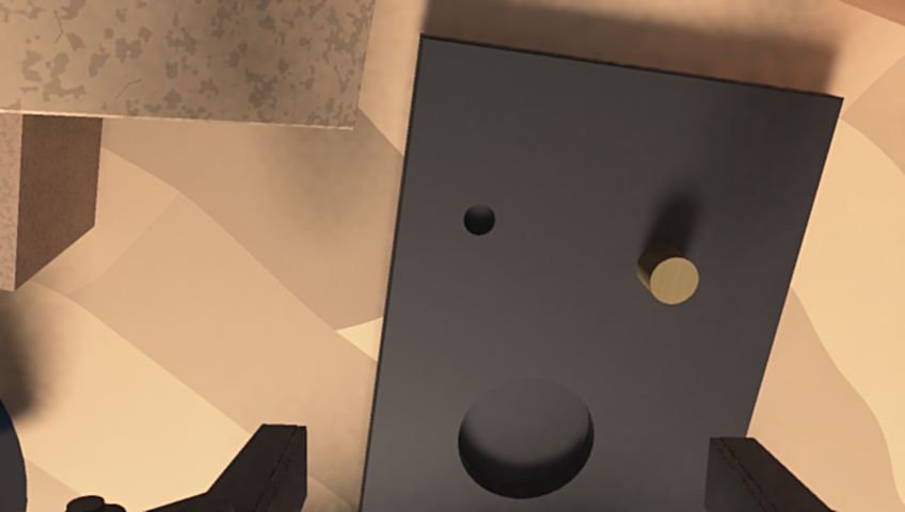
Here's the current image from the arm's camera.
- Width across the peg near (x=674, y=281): 0.9 centimeters
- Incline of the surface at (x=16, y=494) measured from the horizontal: 90 deg
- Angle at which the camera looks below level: 71 deg
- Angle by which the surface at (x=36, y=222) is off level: 90 deg
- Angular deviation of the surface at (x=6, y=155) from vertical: 90 deg
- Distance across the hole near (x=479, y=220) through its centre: 0.6 centimeters
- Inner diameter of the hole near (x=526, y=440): 2.9 centimeters
